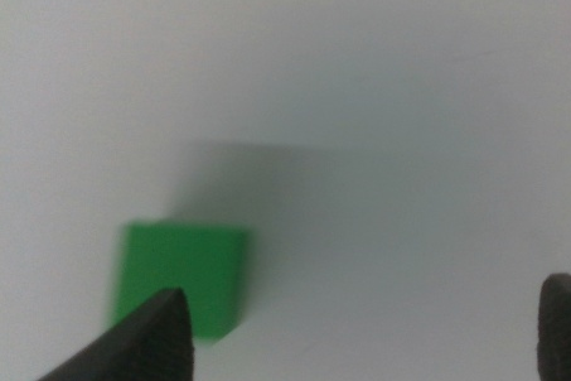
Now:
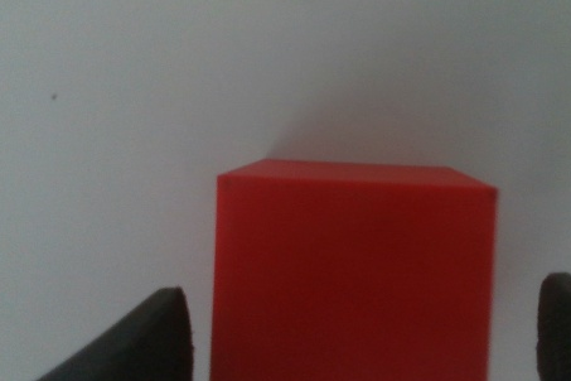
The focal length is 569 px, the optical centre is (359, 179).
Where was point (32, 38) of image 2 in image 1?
out of view
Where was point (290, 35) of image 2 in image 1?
out of view
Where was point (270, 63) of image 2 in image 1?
out of view
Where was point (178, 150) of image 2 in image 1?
out of view
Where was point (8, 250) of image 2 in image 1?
[501, 21]
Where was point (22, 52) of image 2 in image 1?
out of view
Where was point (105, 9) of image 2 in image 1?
out of view
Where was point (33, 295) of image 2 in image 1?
[513, 42]
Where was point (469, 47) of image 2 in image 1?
out of view
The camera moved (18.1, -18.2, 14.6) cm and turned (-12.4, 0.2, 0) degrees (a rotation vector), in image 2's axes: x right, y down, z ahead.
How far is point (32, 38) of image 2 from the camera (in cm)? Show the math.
Same point in image 1: out of view, so can't triangulate
Depth ≈ 15.8 cm
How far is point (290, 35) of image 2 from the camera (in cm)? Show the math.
Same point in image 1: out of view, so can't triangulate
Depth ≈ 15.9 cm
